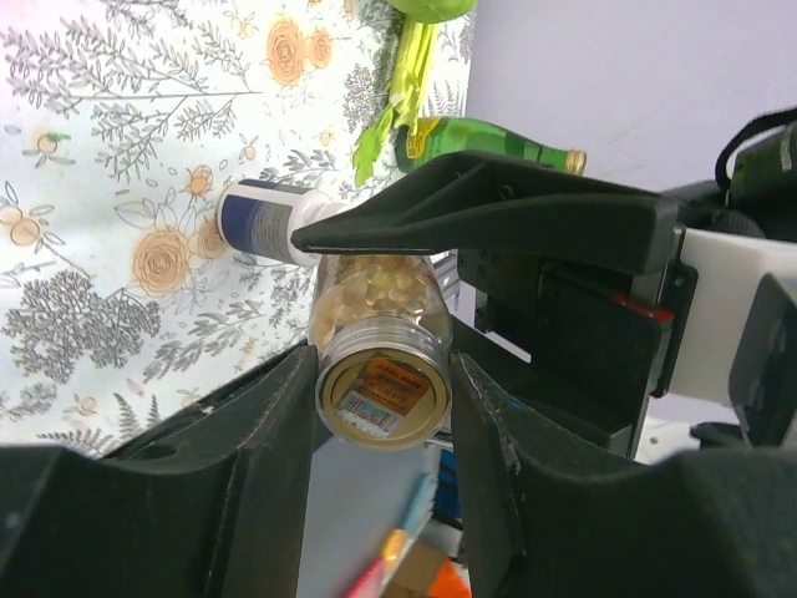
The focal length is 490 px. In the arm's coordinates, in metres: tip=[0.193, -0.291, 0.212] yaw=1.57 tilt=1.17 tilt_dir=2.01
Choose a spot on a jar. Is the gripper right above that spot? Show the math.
Jar: at (380, 320)
Going straight down, the gripper lands at: (13, 260)
Gap right in the picture ≈ -0.001 m
Gap up in the picture ≈ 0.015 m, after correcting for the viewing angle (in raw pixels, the point is below the landing spot)
Picture right, in the arm's axes = (cos(yaw), sin(yaw)) = (cos(1.57), sin(1.57)) = (0.001, 1.000)
Picture up, in the arm's axes = (-sin(yaw), cos(yaw)) = (-1.000, 0.001)
Move = gap right × picture right + gap up × picture up = -0.001 × (0.001, 1.000) + 0.015 × (-1.000, 0.001) = (-0.015, -0.001) m
New position = tip + move = (0.193, -0.291) + (-0.015, -0.001) = (0.178, -0.292) m
Length of the move = √((-0.015)² + (-0.001)²) = 0.015 m
Lined up (within 0.02 m)? 0.015 < 0.02, so yes
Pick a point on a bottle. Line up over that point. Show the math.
Bottle: at (441, 136)
Going straight down, the gripper lands at: (13, 260)
Gap right in the picture ≈ 0.375 m
Gap up in the picture ≈ 0.008 m
Picture right, in the arm's axes = (cos(yaw), sin(yaw)) = (cos(1.57), sin(1.57)) = (0.001, 1.000)
Picture up, in the arm's axes = (-sin(yaw), cos(yaw)) = (-1.000, 0.001)
Move = gap right × picture right + gap up × picture up = 0.375 × (0.001, 1.000) + 0.008 × (-1.000, 0.001) = (-0.008, 0.375) m
New position = tip + move = (0.193, -0.291) + (-0.008, 0.375) = (0.185, 0.084) m
Length of the move = √((-0.008)² + 0.375²) = 0.375 m
Lined up already (within 0.02 m)? 0.375 ≥ 0.02, so no
